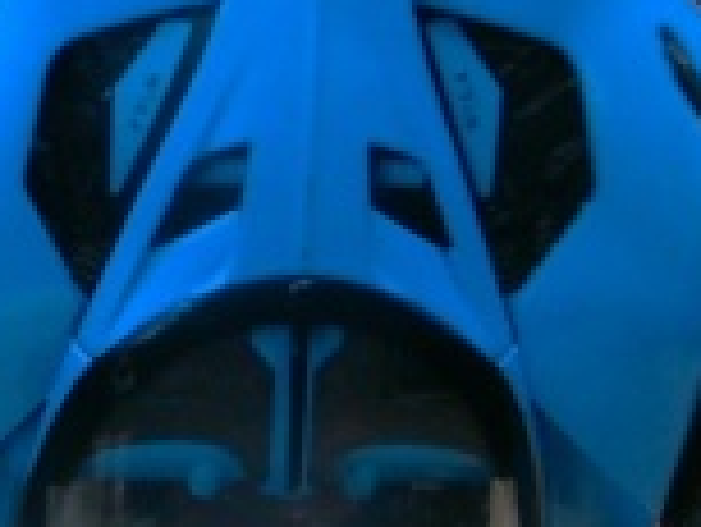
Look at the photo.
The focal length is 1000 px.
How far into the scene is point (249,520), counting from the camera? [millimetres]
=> 69
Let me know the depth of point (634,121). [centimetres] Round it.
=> 7
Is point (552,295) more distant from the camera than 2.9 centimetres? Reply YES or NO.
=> YES
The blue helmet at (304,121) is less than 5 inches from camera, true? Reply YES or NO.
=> YES
